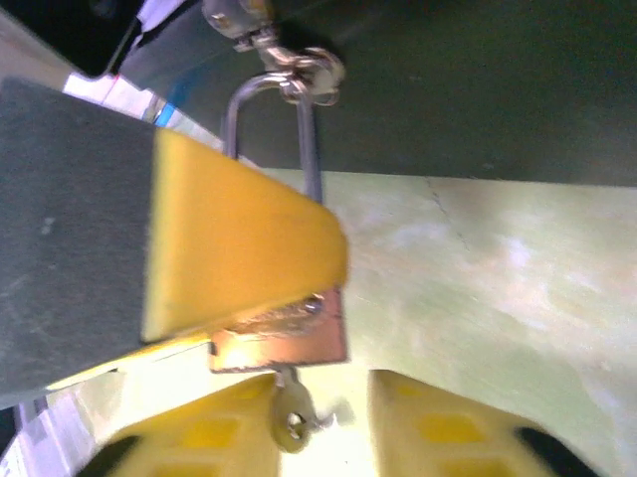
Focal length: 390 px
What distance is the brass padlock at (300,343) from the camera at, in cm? approx. 8.0 centimetres
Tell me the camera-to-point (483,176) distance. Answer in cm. approx. 13.1 centimetres
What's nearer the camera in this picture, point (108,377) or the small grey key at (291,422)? the small grey key at (291,422)
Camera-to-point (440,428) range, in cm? approx. 7.2 centimetres
